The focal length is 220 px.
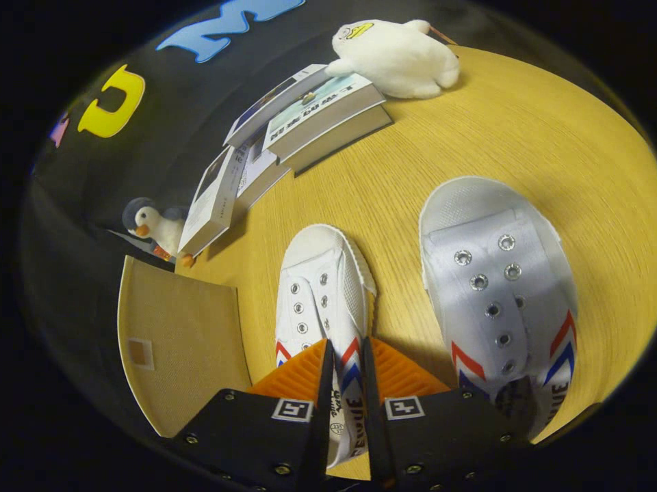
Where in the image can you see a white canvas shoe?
(321, 286)

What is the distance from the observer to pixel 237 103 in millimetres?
489

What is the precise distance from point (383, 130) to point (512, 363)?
0.296m

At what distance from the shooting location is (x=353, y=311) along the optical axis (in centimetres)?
13.6

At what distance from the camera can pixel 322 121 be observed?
235mm

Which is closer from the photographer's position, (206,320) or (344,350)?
(344,350)

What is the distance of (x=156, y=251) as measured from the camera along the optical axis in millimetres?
476

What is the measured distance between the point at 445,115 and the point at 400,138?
0.228 ft

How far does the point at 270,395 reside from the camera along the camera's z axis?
2.88 inches

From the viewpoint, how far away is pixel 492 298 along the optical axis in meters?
0.090

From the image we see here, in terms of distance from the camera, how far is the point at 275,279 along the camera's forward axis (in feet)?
0.896

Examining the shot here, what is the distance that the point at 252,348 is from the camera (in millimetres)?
261

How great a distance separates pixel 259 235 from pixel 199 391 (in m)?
0.264

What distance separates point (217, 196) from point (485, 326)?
1.273ft

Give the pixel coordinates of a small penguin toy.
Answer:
(153,225)

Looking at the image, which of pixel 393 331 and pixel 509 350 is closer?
pixel 509 350

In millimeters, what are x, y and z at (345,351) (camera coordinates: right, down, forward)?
(9, 74, 123)

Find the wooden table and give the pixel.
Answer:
[540, 137]

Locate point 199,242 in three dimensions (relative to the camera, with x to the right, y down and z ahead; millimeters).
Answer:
(-233, -10, 358)

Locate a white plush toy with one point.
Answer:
[397, 58]

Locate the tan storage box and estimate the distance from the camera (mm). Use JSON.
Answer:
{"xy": [178, 342], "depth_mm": 193}

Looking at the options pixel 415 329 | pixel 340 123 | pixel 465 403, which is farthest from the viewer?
pixel 340 123
